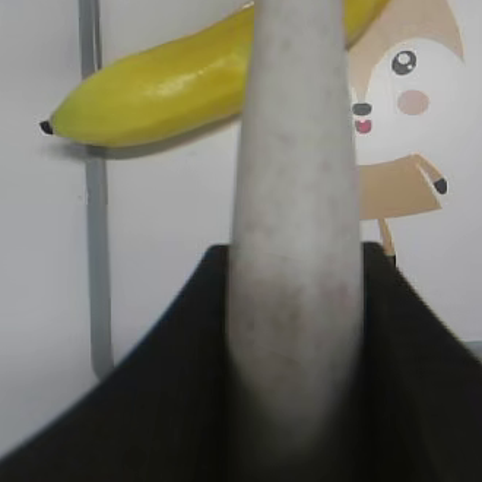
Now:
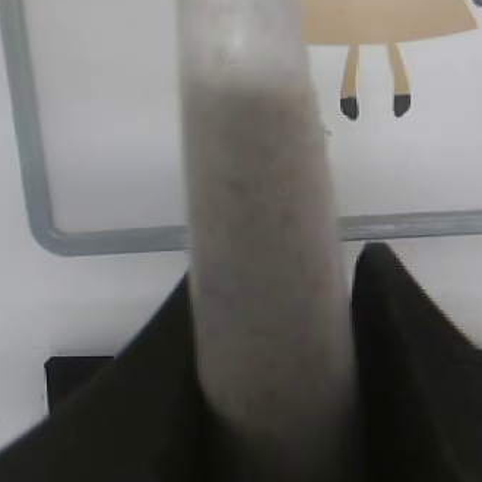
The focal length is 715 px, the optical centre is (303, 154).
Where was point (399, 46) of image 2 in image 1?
[387, 220]
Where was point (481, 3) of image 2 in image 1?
[442, 191]
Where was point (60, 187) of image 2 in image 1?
[115, 318]
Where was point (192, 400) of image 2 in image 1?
on the gripper
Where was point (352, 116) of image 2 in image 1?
hidden
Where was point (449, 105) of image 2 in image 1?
[419, 264]
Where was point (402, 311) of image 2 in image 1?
on the gripper
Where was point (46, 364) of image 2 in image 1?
out of view
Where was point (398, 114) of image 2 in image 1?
hidden
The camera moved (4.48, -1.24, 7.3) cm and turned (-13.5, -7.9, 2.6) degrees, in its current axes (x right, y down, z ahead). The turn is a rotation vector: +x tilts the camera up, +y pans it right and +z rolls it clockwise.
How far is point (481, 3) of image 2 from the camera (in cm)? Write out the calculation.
Match in image 1: (442, 191)
Lens distortion: small
Without the rotation = (442, 191) rotated by (13.5, 7.9, -2.6) degrees = (549, 10)
Shift in x = 549 - 481 = 68 px
Pixels from centre = 549 - 303 = 246 px
Depth = (focal length * move right - pixels from centre * move ahead) / shift = (715 * 4.48 - 246 * 7.3) / 68 = (3203.2 - 1795.8) / 68 = 1407.4 / 68 = 20.7 cm
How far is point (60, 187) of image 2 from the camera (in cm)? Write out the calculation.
Match in image 1: (115, 318)
Lens distortion: small
Without the rotation = (115, 318) rotated by (13.5, 7.9, -2.6) degrees = (225, 150)
Shift in x = 225 - 60 = 165 px
Pixels from centre = 225 - 303 = -78 px
Depth = (focal length * move right - pixels from centre * move ahead) / shift = (715 * 4.48 - (-78) * 7.3) / 165 = (3203.2 - (-569.4)) / 165 = 3772.6 / 165 = 22.9 cm
